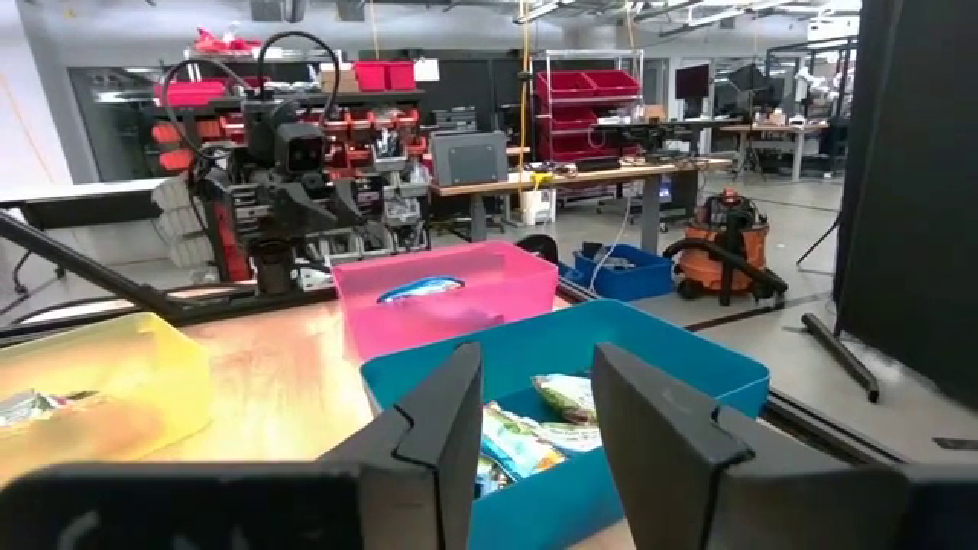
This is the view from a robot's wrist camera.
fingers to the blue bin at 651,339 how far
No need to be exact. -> 34 centimetres.
